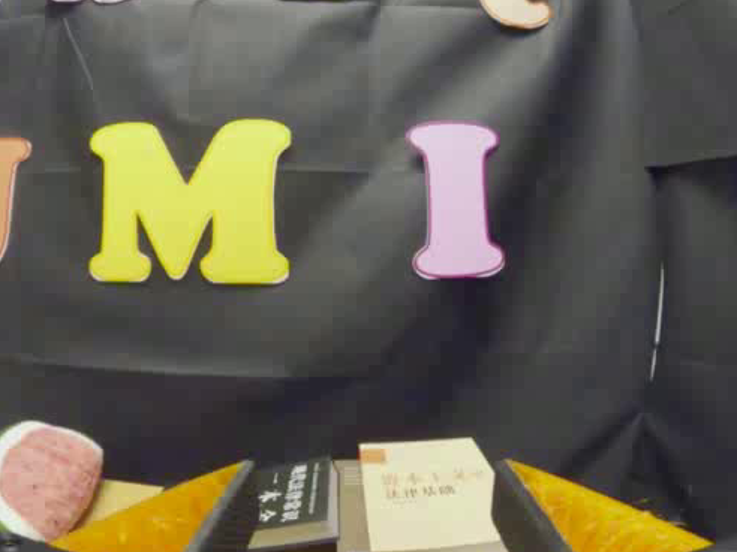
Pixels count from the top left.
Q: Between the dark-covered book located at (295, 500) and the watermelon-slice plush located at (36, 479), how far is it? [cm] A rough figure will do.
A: Estimated: 34 cm.
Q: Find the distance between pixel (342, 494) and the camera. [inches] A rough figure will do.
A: 22 in from the camera.
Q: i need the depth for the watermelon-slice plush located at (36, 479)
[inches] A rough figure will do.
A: I'd estimate 18 in.
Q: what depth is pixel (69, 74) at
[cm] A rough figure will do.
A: 72 cm from the camera.
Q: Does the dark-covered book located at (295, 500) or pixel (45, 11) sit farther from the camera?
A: It's pixel (45, 11).
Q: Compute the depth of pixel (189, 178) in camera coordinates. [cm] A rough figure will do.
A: Somewhere near 78 cm.
